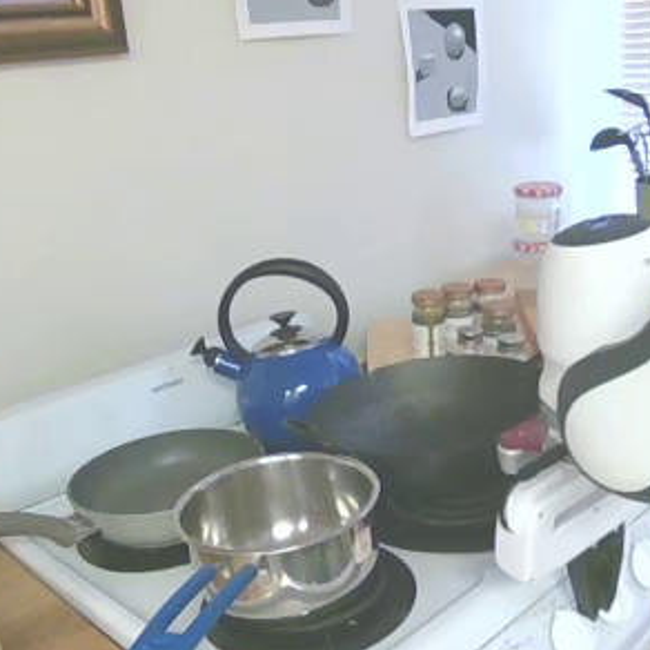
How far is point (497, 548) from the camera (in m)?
0.665
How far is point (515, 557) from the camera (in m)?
0.650
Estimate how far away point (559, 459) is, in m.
0.646
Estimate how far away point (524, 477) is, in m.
0.627
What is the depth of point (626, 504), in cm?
70.0
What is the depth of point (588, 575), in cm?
72.3
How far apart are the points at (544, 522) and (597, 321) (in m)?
0.154
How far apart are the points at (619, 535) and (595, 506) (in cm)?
6.8
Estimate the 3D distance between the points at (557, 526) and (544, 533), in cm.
1.5
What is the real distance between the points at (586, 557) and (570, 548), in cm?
4.6
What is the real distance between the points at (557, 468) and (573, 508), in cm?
3.5
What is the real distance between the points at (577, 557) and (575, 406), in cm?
25.3
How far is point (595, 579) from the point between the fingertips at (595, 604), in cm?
4.8
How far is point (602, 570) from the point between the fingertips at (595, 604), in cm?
5.0
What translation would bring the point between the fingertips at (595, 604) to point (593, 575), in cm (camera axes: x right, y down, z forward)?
-1.3, -3.4, -4.1
